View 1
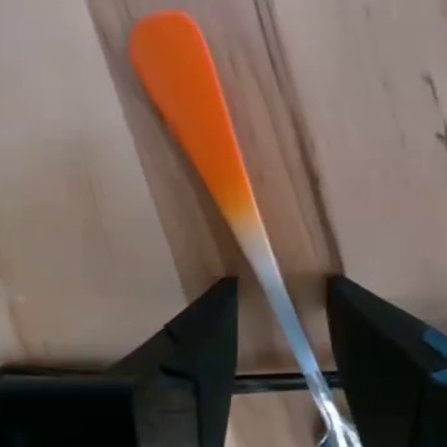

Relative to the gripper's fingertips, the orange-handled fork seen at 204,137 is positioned 0.02 m to the left, 0.04 m up and 0.00 m back.
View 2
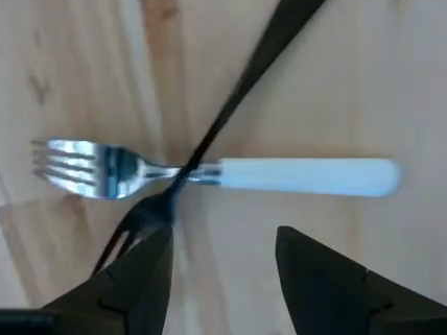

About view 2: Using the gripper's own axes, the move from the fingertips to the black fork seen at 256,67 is 0.01 m to the right, 0.05 m up and 0.06 m forward.
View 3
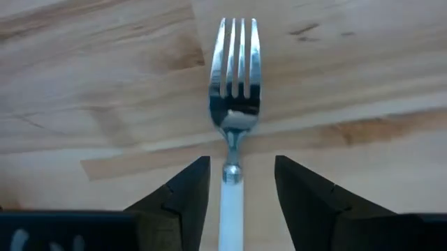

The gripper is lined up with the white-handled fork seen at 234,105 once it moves 0.01 m to the left and 0.03 m up.
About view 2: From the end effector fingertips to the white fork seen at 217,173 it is 0.05 m.
